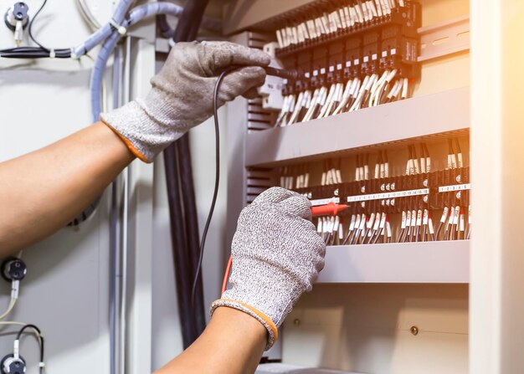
width across the gray knitted glove at (x=186, y=94) (cm) = 9
the white wire label at (x=387, y=195) actual length (cm) = 10
real distance the white wire label at (x=387, y=195) to the gray knitted glove at (x=186, y=94) (cm) = 28
the gray knitted glove at (x=186, y=94) camera range (cm) = 141
